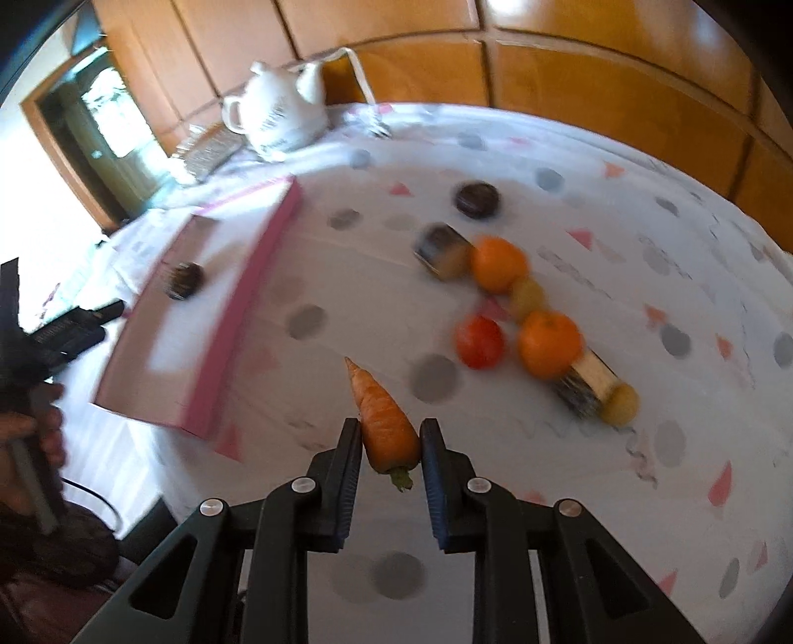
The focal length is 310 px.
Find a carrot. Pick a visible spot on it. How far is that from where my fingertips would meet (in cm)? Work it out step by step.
Where the fingertips would meet: pixel (392, 429), depth ≈ 12.9 cm
Carrot: pixel (384, 416), depth ≈ 11.2 cm
Forward = object depth − fingertip depth = 11.2 − 12.9 = -1.7 cm
Right of the fingertips ≈ -0.3 cm
Down from the fingertips ≈ -1.0 cm
Distance = √(forward² + right² + down²) = √((-1.7)² + (-0.3)² + (-1.0)²) = 2.0 cm
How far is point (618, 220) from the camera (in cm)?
21.7
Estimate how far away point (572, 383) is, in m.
0.14
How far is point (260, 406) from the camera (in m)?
0.19
